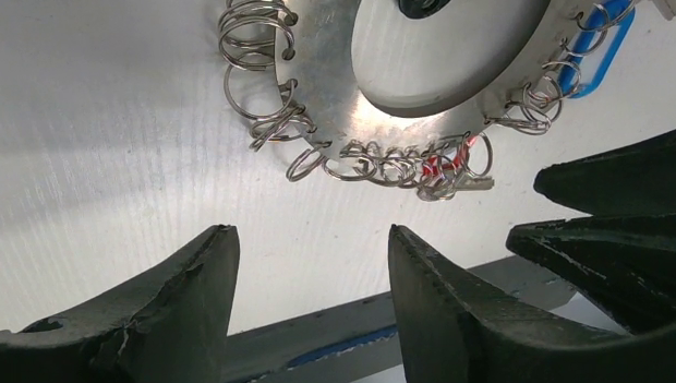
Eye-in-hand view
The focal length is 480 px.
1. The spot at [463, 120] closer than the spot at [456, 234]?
Yes.
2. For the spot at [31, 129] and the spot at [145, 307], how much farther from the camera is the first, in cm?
5.5 cm.
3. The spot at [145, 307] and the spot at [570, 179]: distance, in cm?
17.4 cm.
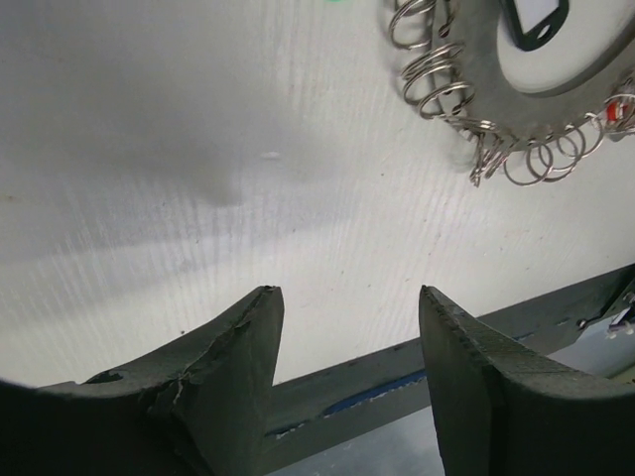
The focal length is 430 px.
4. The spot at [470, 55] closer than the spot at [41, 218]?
No.
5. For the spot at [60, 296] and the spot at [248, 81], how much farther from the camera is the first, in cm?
2.1 cm.
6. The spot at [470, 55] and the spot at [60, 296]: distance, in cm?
16.8 cm.
